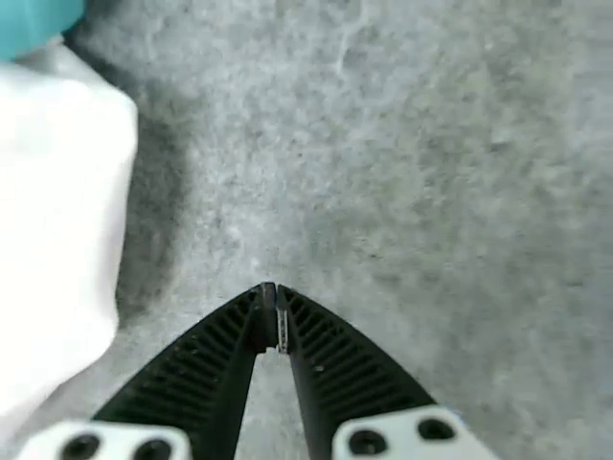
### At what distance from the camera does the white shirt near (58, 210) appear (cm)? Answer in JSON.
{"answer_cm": 11.1}

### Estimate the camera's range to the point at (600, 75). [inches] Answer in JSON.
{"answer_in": 5.2}

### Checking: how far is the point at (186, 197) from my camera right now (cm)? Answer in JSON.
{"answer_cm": 13.5}

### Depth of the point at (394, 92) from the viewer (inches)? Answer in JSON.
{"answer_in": 5.2}

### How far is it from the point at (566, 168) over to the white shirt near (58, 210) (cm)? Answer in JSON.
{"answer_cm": 14.9}

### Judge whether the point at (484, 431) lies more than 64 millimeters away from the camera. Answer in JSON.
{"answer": true}

